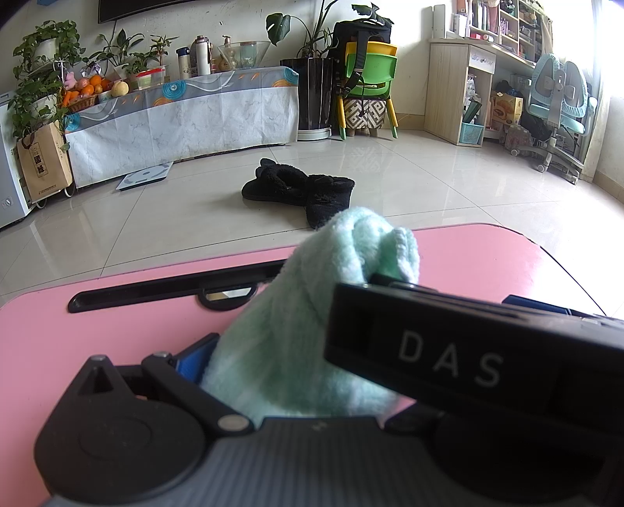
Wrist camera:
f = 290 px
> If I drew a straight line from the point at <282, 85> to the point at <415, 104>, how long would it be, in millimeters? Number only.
1054
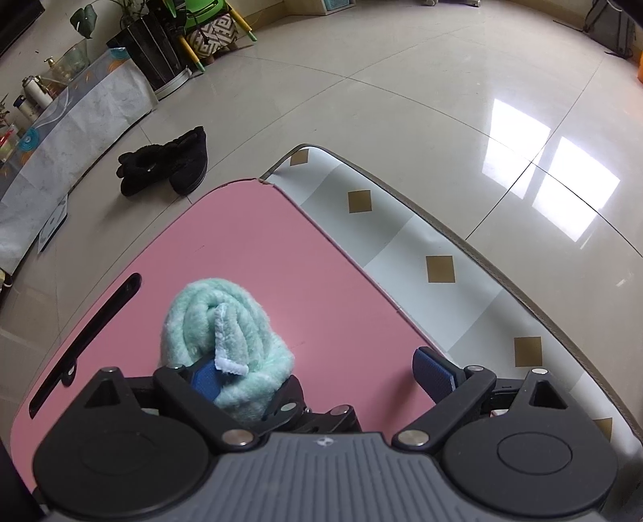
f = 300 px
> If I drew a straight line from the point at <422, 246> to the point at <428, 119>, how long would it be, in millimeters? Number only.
380
